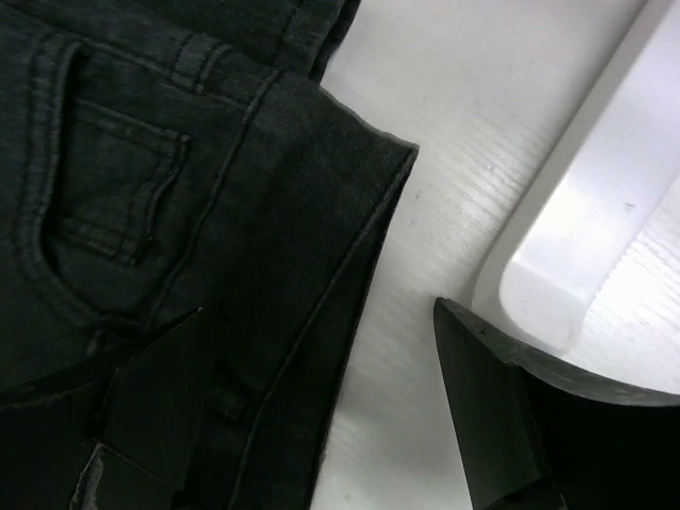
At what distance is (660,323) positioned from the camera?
14.1 cm

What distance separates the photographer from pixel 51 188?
0.457 feet

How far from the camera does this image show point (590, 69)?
14.0 cm

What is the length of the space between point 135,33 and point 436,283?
0.13 m

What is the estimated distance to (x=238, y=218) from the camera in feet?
0.47

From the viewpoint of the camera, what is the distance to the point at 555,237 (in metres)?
0.13

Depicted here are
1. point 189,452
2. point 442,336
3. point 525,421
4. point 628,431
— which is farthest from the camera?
point 442,336

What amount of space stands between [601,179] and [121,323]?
16.2 centimetres

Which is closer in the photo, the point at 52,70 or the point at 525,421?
the point at 525,421

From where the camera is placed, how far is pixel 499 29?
0.14 meters

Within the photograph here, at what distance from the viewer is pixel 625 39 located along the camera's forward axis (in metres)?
0.13

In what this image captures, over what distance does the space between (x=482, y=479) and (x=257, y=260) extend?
9.3 cm

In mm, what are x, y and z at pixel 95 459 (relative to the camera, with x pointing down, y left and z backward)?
(36, 45, -75)

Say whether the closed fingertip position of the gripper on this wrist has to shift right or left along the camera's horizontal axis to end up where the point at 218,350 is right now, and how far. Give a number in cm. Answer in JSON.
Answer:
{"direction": "left", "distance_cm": 3.8}

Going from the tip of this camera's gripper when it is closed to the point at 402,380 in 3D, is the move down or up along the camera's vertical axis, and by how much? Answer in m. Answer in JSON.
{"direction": "down", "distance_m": 0.026}

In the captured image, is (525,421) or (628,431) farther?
(525,421)

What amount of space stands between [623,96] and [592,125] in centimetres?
1.1

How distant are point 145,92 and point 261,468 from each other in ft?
0.45

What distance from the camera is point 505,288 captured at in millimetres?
129

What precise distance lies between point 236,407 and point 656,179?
0.15m

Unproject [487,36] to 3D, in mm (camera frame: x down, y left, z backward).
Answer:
(-77, -51, -145)

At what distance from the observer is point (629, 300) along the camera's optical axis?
0.14 metres

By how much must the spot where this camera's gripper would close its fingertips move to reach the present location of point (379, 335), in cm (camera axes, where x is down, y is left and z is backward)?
(0.9, -1.9, -0.5)

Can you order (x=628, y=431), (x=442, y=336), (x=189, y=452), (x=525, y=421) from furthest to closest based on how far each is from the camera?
(x=442, y=336), (x=189, y=452), (x=525, y=421), (x=628, y=431)

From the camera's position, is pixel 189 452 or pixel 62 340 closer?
pixel 189 452

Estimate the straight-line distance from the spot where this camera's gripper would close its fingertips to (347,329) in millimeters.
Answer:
10

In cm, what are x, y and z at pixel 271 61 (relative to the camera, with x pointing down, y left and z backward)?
(-6.6, 2.4, -14.0)
